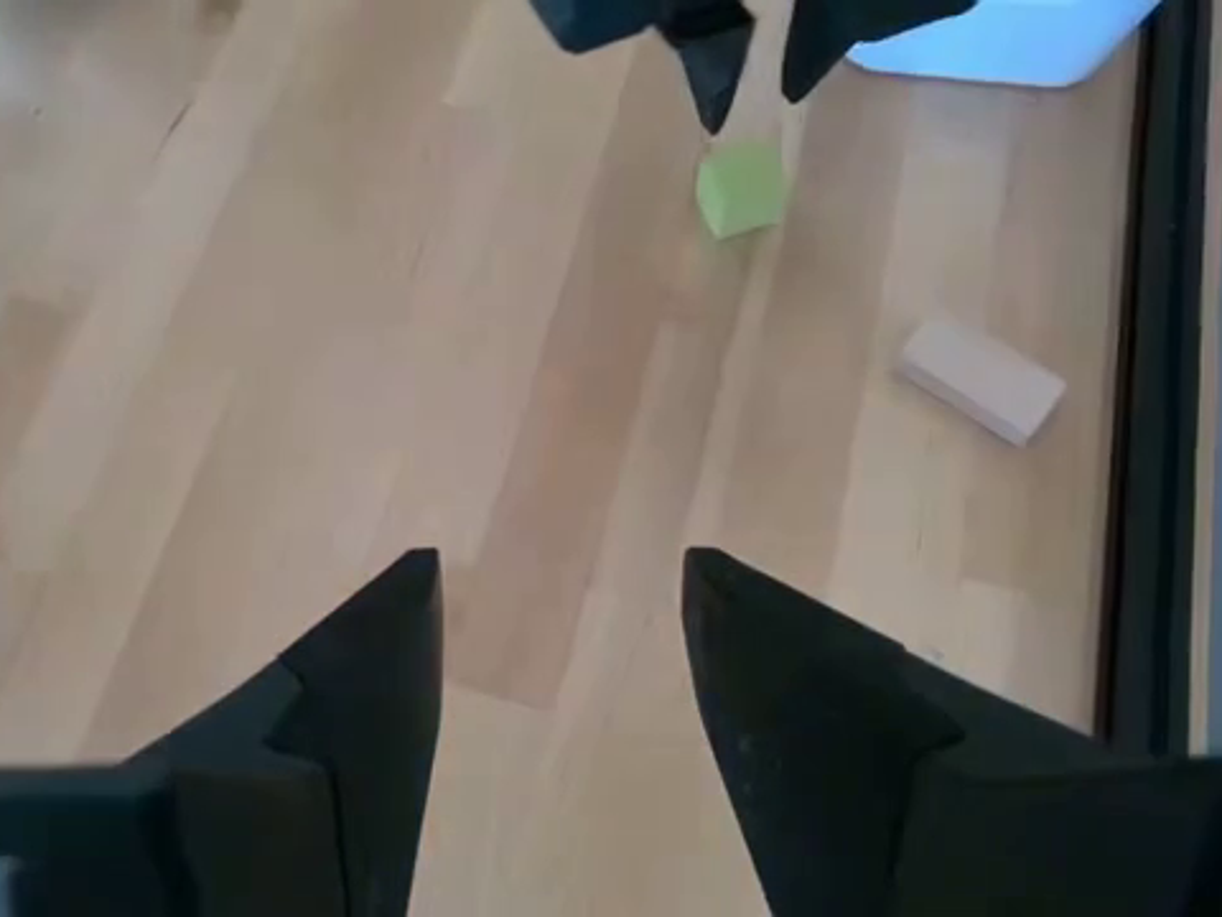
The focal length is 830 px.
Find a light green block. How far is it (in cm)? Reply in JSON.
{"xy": [742, 192], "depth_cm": 39.3}
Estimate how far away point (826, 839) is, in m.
0.072
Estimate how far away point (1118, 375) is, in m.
0.347
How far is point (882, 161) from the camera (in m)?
0.397
